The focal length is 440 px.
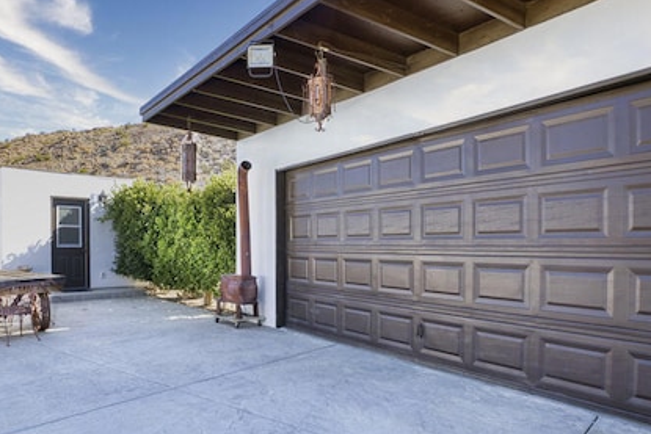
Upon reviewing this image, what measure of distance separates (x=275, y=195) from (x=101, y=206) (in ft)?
19.7

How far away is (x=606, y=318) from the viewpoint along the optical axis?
3.03 m

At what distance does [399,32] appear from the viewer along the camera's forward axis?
3.54m

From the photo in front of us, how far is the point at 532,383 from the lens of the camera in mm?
3454

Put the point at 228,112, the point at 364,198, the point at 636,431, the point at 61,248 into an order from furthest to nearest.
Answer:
the point at 61,248
the point at 228,112
the point at 364,198
the point at 636,431

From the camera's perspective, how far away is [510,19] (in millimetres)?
3301

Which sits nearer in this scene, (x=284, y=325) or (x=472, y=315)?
(x=472, y=315)

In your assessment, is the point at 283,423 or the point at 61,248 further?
the point at 61,248

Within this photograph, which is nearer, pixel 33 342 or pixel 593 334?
pixel 593 334

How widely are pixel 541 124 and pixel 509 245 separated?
3.23 feet

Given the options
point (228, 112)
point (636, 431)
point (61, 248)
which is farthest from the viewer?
point (61, 248)

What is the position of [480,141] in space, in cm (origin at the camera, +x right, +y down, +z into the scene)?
(135, -65, 380)

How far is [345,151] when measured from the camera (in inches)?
202

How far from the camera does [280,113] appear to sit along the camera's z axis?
236 inches

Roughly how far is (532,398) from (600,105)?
2.22 m

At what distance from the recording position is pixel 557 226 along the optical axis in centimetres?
328

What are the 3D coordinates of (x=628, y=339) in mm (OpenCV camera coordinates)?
(2020, 815, 2931)

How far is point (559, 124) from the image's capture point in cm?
329

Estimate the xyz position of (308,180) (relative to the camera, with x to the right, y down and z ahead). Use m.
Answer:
(-0.22, -0.48, 5.83)

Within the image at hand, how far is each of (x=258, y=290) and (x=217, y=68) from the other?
319cm

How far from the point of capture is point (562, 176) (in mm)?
3252

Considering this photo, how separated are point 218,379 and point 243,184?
3.25 m

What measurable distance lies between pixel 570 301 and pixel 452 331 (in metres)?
1.11
